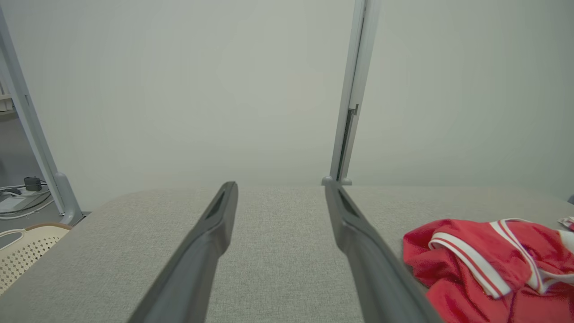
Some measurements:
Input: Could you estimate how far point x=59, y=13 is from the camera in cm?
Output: 54.3 cm.
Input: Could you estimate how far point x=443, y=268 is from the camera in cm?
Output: 22.9 cm.
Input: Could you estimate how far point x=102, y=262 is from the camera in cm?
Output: 27.5 cm.
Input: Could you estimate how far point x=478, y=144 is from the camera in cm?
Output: 78.7 cm.
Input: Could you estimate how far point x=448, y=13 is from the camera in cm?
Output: 60.3 cm.
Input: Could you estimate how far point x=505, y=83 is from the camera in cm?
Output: 69.6 cm.
